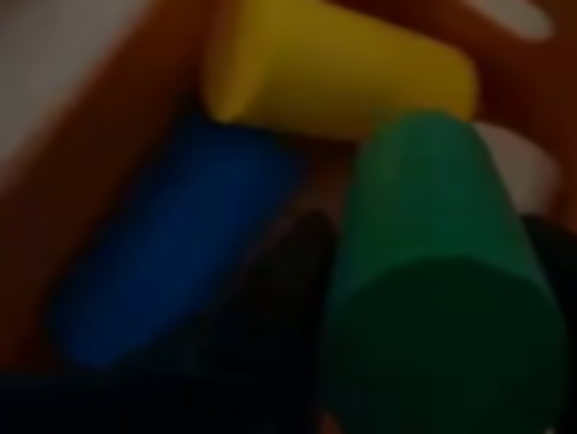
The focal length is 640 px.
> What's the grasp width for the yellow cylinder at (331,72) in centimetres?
about 2.7 centimetres
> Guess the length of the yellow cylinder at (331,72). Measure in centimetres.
about 5.9 centimetres
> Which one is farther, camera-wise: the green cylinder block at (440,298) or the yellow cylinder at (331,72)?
the yellow cylinder
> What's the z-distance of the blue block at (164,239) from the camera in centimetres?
about 12.9 centimetres
